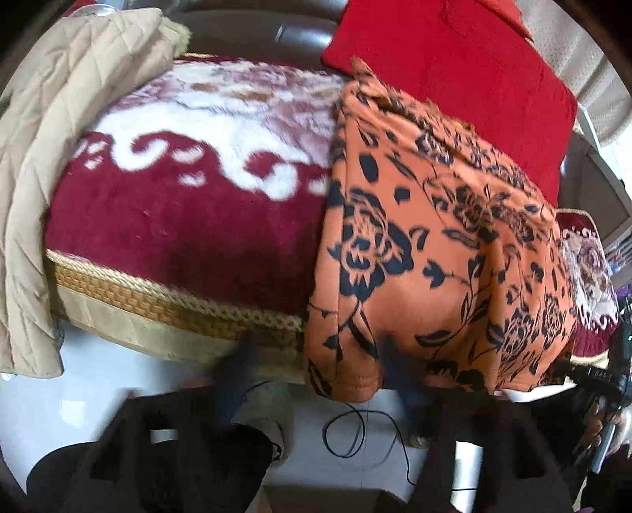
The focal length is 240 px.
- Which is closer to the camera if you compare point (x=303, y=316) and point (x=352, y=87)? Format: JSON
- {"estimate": "point (x=303, y=316)"}
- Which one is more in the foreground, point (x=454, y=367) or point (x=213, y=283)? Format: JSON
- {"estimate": "point (x=213, y=283)"}
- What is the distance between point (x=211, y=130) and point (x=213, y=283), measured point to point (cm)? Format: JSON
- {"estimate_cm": 13.8}
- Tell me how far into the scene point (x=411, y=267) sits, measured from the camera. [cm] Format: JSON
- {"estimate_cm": 15.6}
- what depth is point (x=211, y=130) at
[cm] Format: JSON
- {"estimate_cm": 17.2}
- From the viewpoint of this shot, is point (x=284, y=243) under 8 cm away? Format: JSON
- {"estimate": false}
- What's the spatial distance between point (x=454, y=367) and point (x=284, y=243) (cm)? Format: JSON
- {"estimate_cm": 17.2}
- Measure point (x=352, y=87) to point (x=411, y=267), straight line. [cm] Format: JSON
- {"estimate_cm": 21.8}
